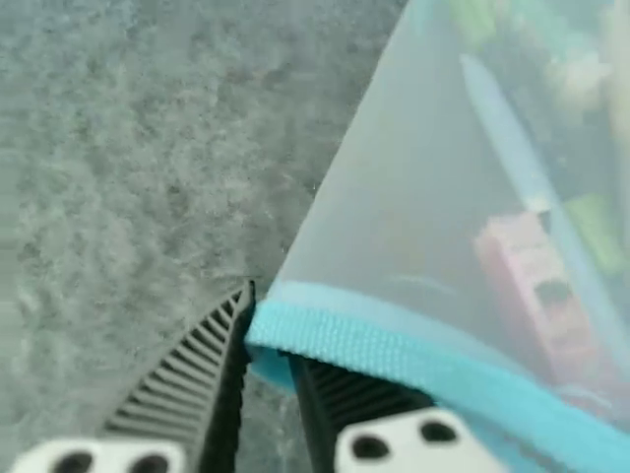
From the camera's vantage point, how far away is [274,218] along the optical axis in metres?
0.170

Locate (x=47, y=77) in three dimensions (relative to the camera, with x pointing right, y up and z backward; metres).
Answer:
(-0.103, 0.061, -0.177)

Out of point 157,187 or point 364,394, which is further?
point 157,187

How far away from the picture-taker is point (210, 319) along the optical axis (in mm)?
105

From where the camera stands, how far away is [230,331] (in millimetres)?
102

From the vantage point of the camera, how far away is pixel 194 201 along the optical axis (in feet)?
0.556

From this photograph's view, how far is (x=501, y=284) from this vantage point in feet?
0.524

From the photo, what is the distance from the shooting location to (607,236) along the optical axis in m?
0.168

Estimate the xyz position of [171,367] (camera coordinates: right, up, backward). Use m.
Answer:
(-0.028, -0.028, -0.092)

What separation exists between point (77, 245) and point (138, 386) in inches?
3.83

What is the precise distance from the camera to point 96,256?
0.164 m

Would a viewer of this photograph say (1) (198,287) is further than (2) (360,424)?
Yes

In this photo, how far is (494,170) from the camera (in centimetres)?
17.7

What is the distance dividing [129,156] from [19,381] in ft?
0.292

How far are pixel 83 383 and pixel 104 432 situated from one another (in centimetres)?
9.6

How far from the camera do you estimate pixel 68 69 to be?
7.01 inches

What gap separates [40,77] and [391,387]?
0.178 metres

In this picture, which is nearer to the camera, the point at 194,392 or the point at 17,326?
the point at 194,392

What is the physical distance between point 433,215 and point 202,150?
0.092 m

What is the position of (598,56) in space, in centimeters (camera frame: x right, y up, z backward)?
(12.2, 7.4, -18.6)

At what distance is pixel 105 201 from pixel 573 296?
0.571 feet
